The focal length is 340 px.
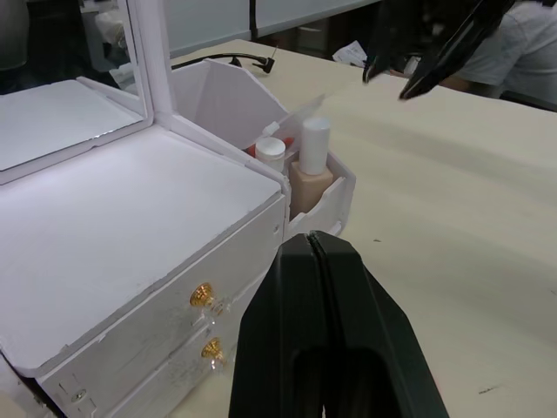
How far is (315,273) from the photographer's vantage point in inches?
2.85

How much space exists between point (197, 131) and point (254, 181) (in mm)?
61

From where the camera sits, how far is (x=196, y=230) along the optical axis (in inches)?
7.09

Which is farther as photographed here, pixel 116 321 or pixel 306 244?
pixel 116 321

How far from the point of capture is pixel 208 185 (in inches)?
8.30

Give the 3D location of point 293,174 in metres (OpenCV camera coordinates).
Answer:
(0.015, -0.028, 0.300)

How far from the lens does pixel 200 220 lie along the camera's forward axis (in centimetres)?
18.6

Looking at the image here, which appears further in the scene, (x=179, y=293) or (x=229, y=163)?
(x=229, y=163)

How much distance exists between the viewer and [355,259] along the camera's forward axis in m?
0.076

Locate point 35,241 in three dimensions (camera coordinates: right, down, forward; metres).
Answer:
(-0.121, 0.017, 0.171)

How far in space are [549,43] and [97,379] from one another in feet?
4.199

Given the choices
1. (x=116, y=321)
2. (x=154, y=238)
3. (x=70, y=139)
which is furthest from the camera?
(x=70, y=139)

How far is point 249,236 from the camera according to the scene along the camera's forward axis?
19.6cm

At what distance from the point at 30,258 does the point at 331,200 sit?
221mm

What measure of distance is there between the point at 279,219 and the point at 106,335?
0.117 metres

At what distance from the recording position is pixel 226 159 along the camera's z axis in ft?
0.763

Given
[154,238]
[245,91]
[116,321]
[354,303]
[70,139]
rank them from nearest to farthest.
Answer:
[354,303]
[116,321]
[154,238]
[70,139]
[245,91]

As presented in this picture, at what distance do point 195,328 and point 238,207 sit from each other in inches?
2.73

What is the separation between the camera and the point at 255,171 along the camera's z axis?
0.223 meters

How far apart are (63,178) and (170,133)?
77 mm

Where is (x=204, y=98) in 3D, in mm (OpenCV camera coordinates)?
(-73, -111, 351)

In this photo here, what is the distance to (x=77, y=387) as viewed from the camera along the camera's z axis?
13.1 centimetres

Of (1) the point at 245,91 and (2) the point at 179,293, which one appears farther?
(1) the point at 245,91
